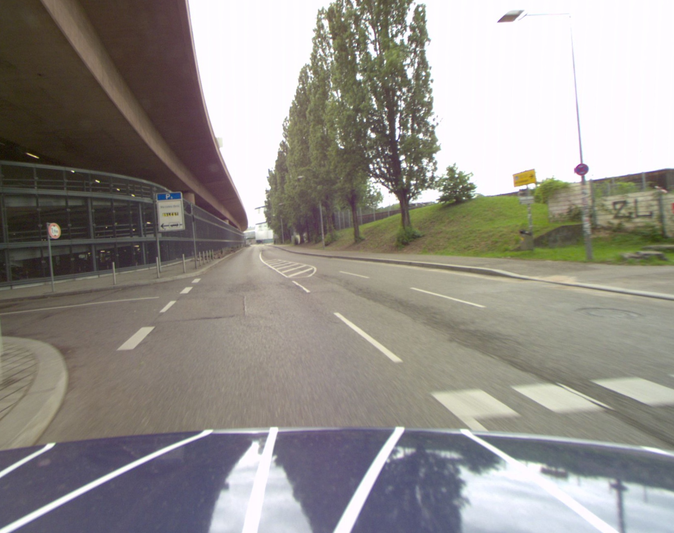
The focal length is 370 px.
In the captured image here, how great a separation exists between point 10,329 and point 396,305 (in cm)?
867

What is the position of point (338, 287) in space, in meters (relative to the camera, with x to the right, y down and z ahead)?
(-0.06, 0.60, 11.24)

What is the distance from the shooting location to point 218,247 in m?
57.0

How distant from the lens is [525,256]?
54.6 feet

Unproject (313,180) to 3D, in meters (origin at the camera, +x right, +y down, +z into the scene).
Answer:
(-2.61, -8.48, 36.28)

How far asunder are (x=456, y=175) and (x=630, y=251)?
1708 cm

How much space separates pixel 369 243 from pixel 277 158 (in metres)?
48.4

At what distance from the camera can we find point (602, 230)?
59.5 ft

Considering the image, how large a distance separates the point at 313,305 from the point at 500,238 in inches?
586

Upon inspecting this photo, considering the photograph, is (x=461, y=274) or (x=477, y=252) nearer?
(x=461, y=274)

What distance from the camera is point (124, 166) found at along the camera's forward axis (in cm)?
2831

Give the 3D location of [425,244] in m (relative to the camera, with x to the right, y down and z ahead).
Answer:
(5.48, -1.47, 25.47)

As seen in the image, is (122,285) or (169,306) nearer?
(169,306)

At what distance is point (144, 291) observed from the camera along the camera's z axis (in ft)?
41.5

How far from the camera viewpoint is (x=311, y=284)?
39.7ft

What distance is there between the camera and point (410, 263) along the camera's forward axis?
17869mm

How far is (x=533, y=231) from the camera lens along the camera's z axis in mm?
17063

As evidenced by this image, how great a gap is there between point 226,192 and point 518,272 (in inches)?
2391

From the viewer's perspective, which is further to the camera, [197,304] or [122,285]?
[122,285]

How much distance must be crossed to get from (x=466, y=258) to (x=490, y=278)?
5.13 meters

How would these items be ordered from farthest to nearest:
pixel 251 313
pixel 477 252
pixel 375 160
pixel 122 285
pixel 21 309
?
pixel 375 160
pixel 477 252
pixel 122 285
pixel 21 309
pixel 251 313

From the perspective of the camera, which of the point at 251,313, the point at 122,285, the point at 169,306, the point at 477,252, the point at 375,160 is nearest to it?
the point at 251,313

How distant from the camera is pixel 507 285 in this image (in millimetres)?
10645
